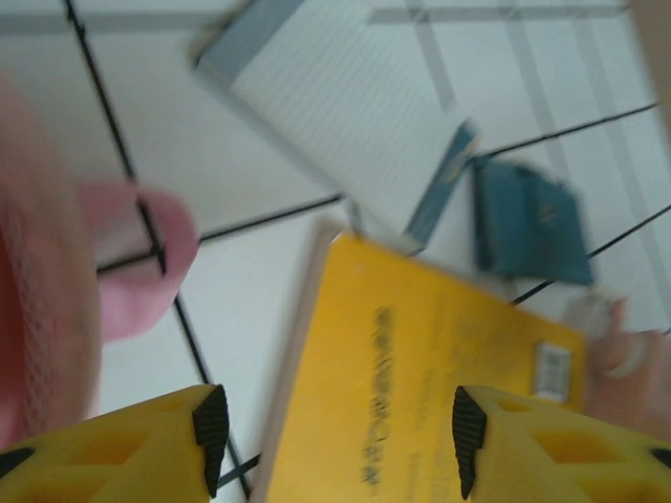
On which side, left or right, of the fingers is the yellow book @ 390,332?
Options: right | left
=> right
What is the depth value of the pink student bag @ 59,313?
Options: 0.060 m | 0.106 m | 0.189 m
=> 0.106 m
What is the remaining forward travel for the fingers to reach the yellow book @ 390,332?
Options: 0.102 m | 0.194 m | 0.028 m | 0.054 m
=> 0.102 m
Aligning with the pink student bag. Lateral correction? Vertical correction?
Options: 0.072 m left and 0.011 m up | 0.072 m right and 0.011 m up
=> 0.072 m left and 0.011 m up
Is the teal wallet to the gripper's left or to its right?
Options: left | right
=> right
Are my finger tips less than 0.1 m off from the lined notepad @ 325,78?
Options: No | Yes
=> No
Ignoring left-right and up-down, how far ahead of the fingers along the tool axis is the teal wallet?
Options: 0.187 m | 0.113 m | 0.312 m
=> 0.187 m
